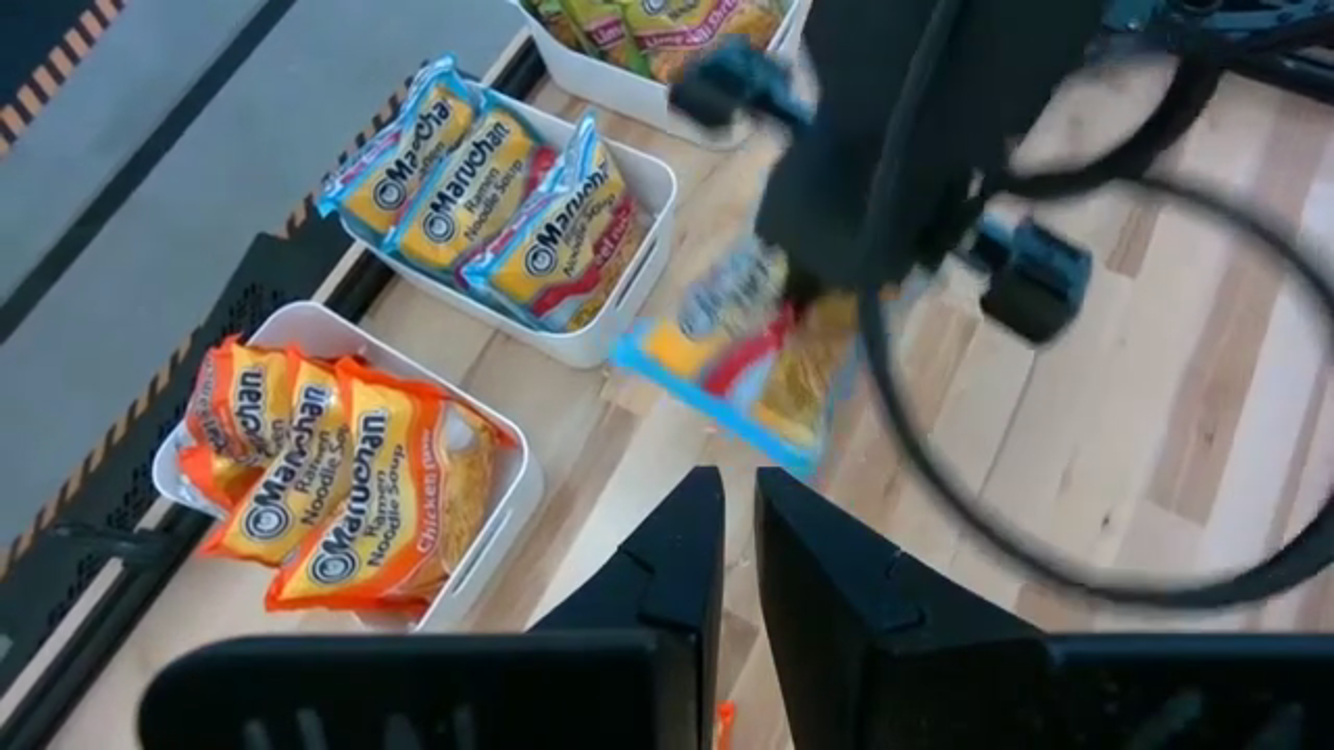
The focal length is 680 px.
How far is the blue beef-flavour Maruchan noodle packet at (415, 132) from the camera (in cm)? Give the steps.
Physical size ≈ 12.5 cm
Edges: (344, 223), (459, 77)
Size in the image = √((459 - 344)² + (223 - 77)²) = 186 px
Depth = focal length × physical size / size in the image = 680 × 12.5 / 186 = 45.7 cm
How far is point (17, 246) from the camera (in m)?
1.548
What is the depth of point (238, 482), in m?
0.388
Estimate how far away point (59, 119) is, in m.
1.659
